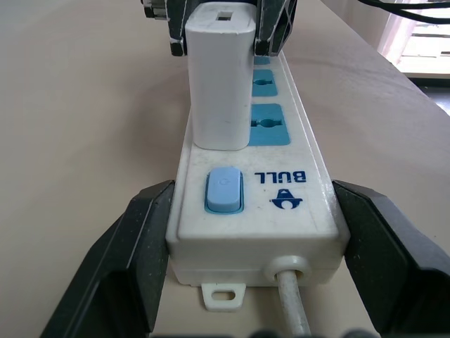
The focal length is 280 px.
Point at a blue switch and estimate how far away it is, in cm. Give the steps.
Position in the image: (223, 191)
Edges: (205, 190), (242, 190)
Size in pixels = 242 − 205 = 37 px
Real size ≈ 1.2 cm
Distance from the camera = focal length × real size / size in pixels = 280 × 1.2 / 37 = 9.1 cm
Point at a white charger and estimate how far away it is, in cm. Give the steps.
Position in the image: (218, 76)
Edges: (189, 74), (253, 77)
Size in pixels = √((253 − 189)² + (77 − 74)²) = 64 px
Real size ≈ 2.2 cm
Distance from the camera = focal length × real size / size in pixels = 280 × 2.2 / 64 = 9.6 cm
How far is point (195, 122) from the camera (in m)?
0.11
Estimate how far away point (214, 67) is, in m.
0.09
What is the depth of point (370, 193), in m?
0.08
